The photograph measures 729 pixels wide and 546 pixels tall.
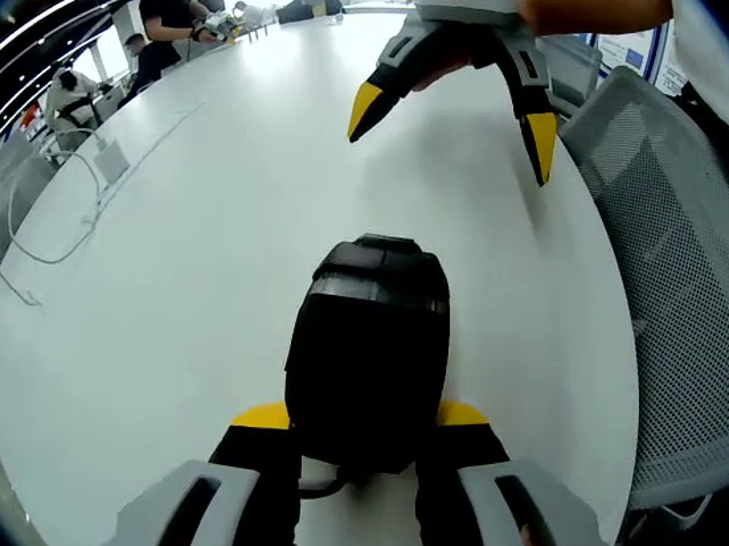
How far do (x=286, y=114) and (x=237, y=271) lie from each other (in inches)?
9.39

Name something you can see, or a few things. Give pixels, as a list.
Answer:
- mesh chair [693, 283]

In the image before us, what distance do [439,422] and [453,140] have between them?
0.266 meters

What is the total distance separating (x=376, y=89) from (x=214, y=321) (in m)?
0.204

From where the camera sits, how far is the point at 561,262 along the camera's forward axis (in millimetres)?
176

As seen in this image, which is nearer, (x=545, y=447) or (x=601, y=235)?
(x=545, y=447)

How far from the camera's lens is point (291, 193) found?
223mm

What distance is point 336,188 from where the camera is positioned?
22.4cm

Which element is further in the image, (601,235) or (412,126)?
(412,126)

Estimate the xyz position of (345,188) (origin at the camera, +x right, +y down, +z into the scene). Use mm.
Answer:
(-15, -69, 223)

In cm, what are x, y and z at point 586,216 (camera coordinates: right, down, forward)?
(21.2, -5.4, 20.2)

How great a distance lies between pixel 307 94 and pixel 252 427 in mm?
411

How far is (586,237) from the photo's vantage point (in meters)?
0.188

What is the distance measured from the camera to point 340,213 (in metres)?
0.208

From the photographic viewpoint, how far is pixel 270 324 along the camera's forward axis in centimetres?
16.6

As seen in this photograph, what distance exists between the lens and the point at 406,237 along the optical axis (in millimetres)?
192

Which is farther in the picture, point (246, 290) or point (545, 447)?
point (246, 290)

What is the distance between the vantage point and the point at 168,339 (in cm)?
15.6
